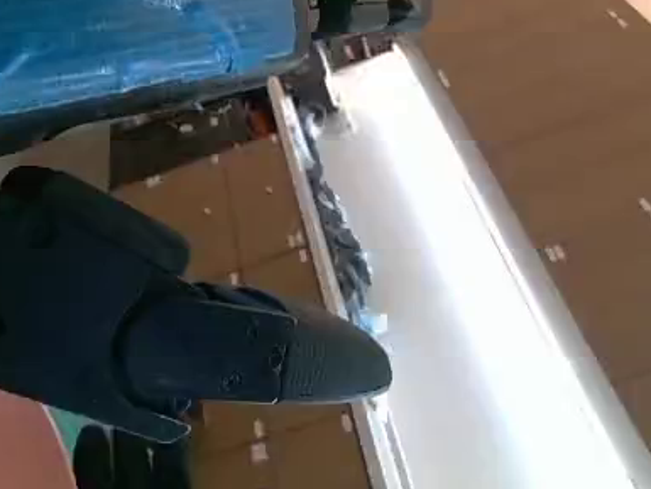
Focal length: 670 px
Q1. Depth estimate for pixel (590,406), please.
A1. About 200.1 cm from the camera.

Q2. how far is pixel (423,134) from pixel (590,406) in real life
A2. Just about 133.1 cm.

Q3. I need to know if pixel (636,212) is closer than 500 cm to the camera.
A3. yep

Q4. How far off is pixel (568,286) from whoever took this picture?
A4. Close to 215.7 cm.

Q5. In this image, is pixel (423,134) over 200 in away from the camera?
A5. nope

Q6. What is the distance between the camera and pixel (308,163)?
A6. It's 285.6 cm away.

